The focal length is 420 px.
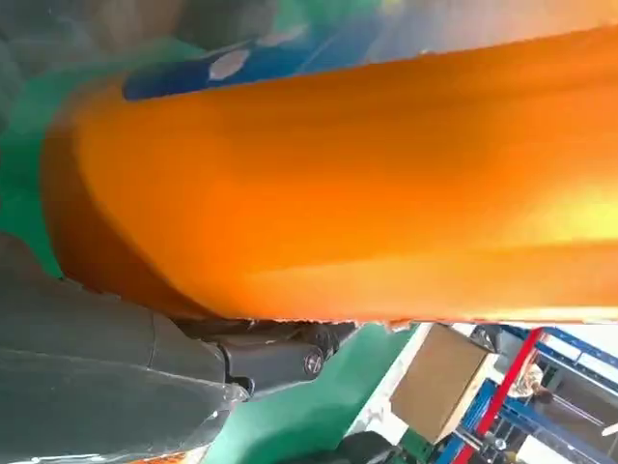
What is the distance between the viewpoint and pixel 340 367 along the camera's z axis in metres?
0.58

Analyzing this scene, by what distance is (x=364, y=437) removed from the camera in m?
0.74

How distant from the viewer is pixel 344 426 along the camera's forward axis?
2.254 feet

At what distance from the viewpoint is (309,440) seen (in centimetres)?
60.2
